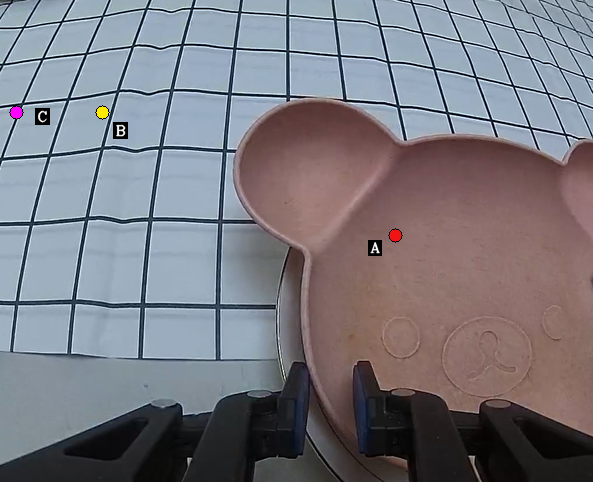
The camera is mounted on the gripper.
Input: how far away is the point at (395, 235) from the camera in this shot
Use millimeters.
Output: 190 mm.
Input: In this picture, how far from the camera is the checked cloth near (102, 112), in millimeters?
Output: 254 mm.
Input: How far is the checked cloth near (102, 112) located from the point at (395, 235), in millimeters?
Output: 198 mm.
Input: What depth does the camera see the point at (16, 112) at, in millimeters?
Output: 249 mm.
